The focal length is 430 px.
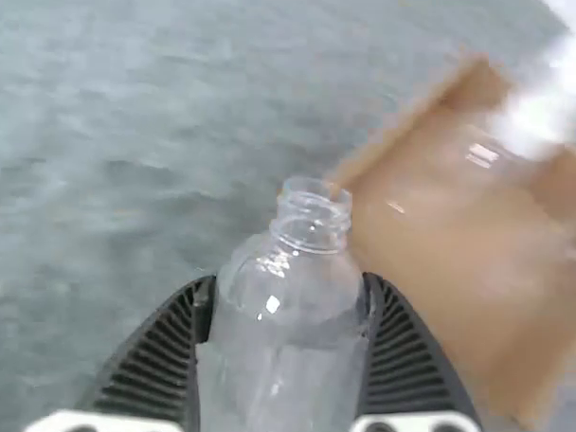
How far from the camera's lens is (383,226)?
0.963ft

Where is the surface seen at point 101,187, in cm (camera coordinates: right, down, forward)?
(-10.9, -1.7, 25.4)

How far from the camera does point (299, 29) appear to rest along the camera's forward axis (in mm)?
310

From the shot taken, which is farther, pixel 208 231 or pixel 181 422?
pixel 208 231

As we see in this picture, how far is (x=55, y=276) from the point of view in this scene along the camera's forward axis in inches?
9.42

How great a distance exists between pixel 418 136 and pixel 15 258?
0.902 ft

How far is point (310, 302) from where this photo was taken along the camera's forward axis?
0.123 m

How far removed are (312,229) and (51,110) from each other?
0.210 m

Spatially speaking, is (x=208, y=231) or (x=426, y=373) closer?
(x=426, y=373)

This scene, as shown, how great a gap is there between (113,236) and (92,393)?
0.578 ft

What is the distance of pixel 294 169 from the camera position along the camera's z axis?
0.917ft

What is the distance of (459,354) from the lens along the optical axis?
0.894 feet

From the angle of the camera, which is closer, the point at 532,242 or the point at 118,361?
the point at 118,361

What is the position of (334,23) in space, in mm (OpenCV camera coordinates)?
(35, -143, 319)

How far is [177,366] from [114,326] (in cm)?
16.0

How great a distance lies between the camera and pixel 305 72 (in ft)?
0.991

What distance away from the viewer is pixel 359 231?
289 millimetres
